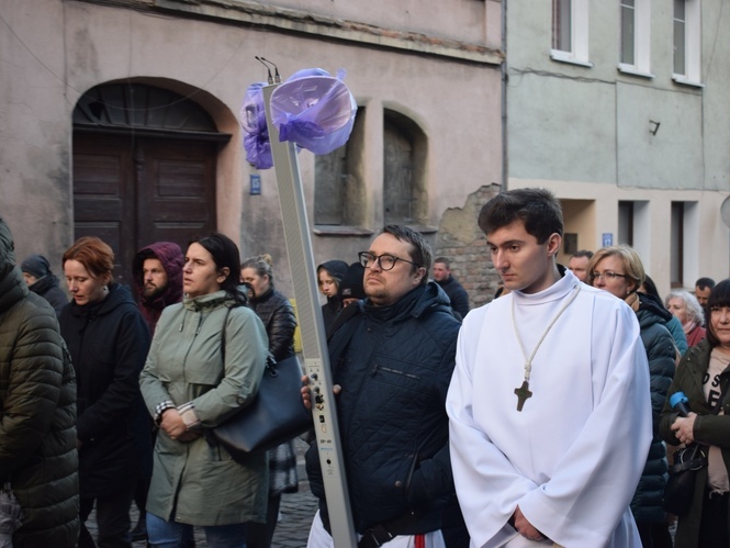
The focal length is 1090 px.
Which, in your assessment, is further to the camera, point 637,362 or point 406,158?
point 406,158

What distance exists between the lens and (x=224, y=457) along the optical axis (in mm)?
5023

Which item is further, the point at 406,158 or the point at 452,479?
the point at 406,158

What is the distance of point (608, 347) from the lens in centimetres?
353

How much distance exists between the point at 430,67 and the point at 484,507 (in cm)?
1236

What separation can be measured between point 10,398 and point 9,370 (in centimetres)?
10

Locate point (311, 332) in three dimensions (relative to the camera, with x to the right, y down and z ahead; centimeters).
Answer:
(-20, 22, 410)

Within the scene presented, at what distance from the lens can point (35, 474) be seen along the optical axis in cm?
419

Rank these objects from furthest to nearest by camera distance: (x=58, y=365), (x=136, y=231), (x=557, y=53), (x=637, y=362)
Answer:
1. (x=557, y=53)
2. (x=136, y=231)
3. (x=58, y=365)
4. (x=637, y=362)

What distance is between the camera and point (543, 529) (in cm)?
342

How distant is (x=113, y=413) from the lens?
5.45 meters

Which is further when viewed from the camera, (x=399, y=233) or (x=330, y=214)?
(x=330, y=214)

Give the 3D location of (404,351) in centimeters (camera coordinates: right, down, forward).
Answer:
(15, 30, 413)

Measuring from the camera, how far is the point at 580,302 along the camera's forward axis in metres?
3.65

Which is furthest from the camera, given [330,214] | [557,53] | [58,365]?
[557,53]

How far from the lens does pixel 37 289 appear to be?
7910mm

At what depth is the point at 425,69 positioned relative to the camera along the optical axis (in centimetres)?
1529

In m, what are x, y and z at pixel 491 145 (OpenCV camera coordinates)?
(1.90, -1.93, 16.36)

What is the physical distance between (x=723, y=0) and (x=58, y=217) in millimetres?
15669

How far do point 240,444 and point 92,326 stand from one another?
1.20 metres

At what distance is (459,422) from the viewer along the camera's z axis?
3707 mm

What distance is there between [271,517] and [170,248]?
161 cm

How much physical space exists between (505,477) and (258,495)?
6.07 feet
